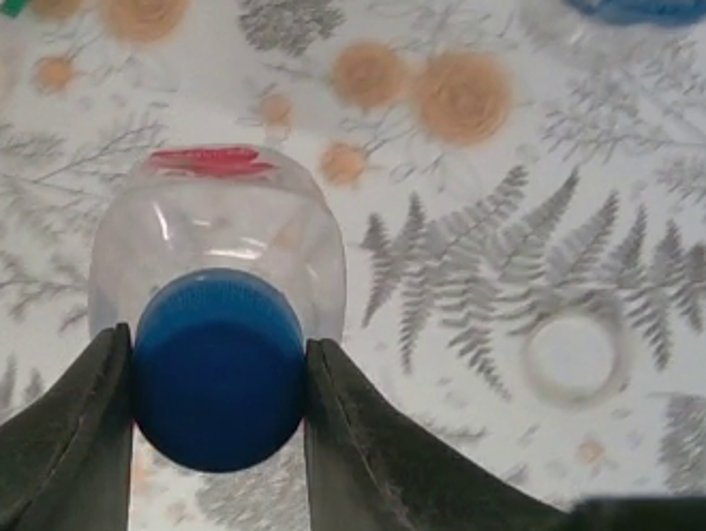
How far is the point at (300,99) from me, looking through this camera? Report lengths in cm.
36.8 cm
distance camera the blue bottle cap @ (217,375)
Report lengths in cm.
11.8 cm
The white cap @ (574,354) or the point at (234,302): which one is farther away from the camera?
the white cap @ (574,354)
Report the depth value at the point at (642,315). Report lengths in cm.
37.0 cm
